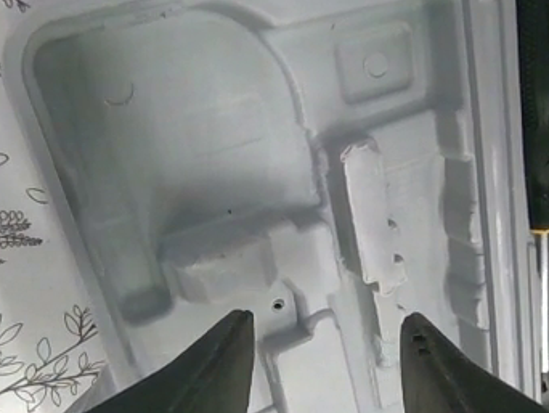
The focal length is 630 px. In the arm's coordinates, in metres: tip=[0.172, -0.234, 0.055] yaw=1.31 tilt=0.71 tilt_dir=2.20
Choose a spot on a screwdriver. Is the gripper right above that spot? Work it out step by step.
Screwdriver: pixel (548, 16)
Spot straight below the gripper: (274, 281)
Error right in the picture ≈ 0.085 m
Error up in the picture ≈ 0.070 m
Picture right, in the arm's axes = (cos(yaw), sin(yaw)) = (cos(1.31), sin(1.31)) = (0.258, 0.966)
Picture up, in the arm's axes = (-sin(yaw), cos(yaw)) = (-0.966, 0.258)
Move = error right × picture right + error up × picture up = 0.085 × (0.258, 0.966) + 0.070 × (-0.966, 0.258) = (-0.046, 0.100) m
New position = tip + move = (0.172, -0.234) + (-0.046, 0.100) = (0.126, -0.134) m
Length of the move = √((-0.046)² + 0.100²) = 0.110 m
Lined up (within 0.02 m)? 0.110 ≥ 0.02, so no
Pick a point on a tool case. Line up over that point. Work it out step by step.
Tool case: pixel (280, 137)
Spot straight below the gripper: (274, 281)
Error right in the picture ≈ 0.010 m
Error up in the picture ≈ 0.037 m
Picture right, in the arm's axes = (cos(yaw), sin(yaw)) = (cos(1.31), sin(1.31)) = (0.258, 0.966)
Picture up, in the arm's axes = (-sin(yaw), cos(yaw)) = (-0.966, 0.258)
Move = error right × picture right + error up × picture up = 0.010 × (0.258, 0.966) + 0.037 × (-0.966, 0.258) = (-0.033, 0.019) m
New position = tip + move = (0.172, -0.234) + (-0.033, 0.019) = (0.139, -0.215) m
Length of the move = √((-0.033)² + 0.019²) = 0.038 m
Lined up to begin with (within 0.02 m)? 0.038 ≥ 0.02, so no
